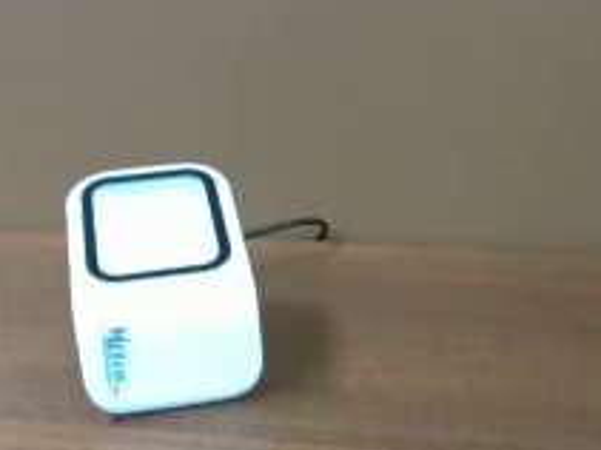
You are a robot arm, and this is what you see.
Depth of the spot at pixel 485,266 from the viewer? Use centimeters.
That's 59.4 cm.

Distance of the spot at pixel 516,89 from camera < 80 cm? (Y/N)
Y

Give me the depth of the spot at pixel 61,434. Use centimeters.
44.1 cm from the camera.

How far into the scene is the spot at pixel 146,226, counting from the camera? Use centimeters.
The depth is 48.1 cm.

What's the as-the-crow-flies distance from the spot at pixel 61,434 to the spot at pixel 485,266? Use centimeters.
My estimate is 29.0 cm.

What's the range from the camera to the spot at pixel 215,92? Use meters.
The depth is 0.615 m.

